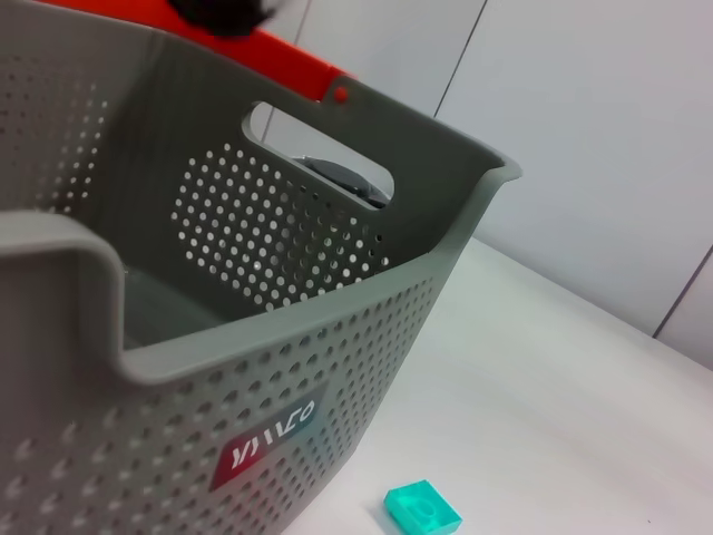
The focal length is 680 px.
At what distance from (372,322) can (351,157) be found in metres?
0.567

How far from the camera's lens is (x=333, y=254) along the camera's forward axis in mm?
417

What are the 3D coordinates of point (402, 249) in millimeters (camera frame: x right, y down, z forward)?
(31, -13, 390)

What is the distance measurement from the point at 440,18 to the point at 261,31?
1.474 feet

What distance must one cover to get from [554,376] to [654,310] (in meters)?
0.298

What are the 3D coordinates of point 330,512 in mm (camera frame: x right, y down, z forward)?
(-10, 127, 359)

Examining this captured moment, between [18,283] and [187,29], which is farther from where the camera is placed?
[187,29]

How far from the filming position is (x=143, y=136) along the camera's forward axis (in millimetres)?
441

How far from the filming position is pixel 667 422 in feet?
2.063

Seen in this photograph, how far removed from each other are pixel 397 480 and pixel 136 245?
0.774 ft

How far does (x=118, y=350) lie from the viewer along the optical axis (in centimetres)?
13.0

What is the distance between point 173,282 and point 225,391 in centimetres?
30.1

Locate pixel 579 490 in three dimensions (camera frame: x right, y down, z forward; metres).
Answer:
(0.158, 0.151, 0.470)

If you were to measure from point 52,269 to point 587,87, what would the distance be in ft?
2.714

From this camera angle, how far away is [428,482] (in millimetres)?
392

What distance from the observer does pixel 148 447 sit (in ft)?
0.556

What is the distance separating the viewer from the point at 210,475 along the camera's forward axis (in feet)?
0.678

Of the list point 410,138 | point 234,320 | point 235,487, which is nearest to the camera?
point 235,487

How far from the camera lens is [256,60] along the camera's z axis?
1.377 feet

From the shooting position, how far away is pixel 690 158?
0.794 meters

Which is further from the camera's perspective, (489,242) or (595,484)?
(489,242)

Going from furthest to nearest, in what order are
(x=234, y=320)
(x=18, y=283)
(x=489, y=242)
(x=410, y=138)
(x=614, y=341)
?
(x=489, y=242) > (x=614, y=341) > (x=234, y=320) > (x=410, y=138) > (x=18, y=283)
